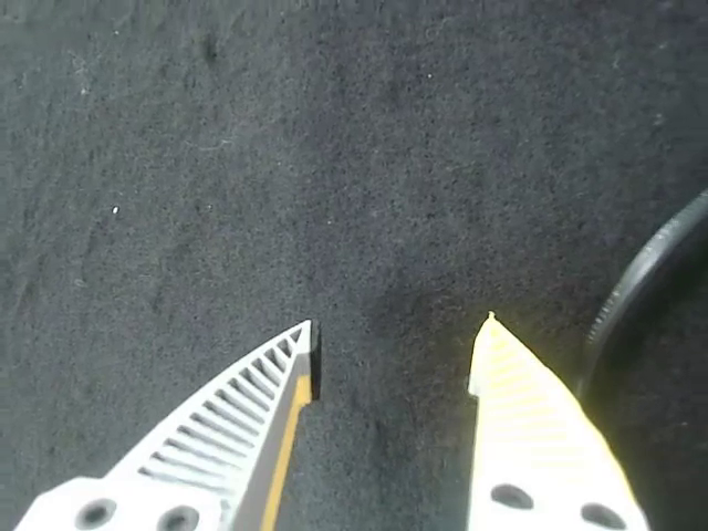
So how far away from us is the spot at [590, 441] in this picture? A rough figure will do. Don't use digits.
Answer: eight centimetres
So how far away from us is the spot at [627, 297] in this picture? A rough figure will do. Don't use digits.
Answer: twelve centimetres
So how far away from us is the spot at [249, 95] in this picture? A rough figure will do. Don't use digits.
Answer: sixteen centimetres
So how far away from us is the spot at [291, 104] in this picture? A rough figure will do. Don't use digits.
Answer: fifteen centimetres
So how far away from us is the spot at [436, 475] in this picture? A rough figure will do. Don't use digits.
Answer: thirteen centimetres
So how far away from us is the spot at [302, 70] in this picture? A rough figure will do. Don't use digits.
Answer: fifteen centimetres
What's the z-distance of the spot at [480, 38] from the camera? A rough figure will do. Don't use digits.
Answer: thirteen centimetres
